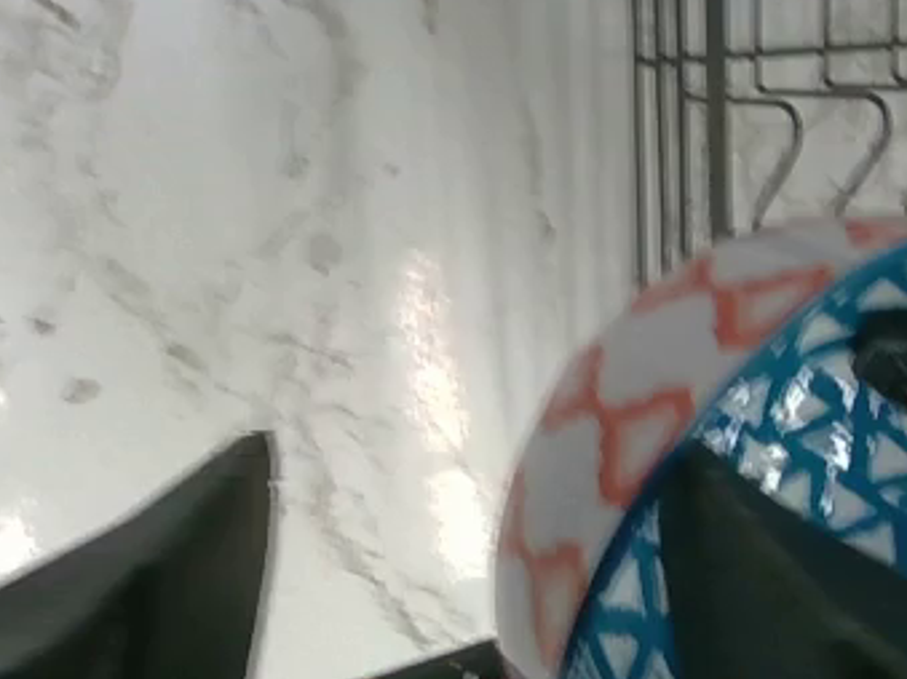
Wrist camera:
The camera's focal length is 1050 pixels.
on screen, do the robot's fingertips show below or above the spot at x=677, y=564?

Above.

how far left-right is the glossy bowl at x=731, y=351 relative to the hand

3.5cm to the right.

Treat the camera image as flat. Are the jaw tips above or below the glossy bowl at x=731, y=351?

Below.

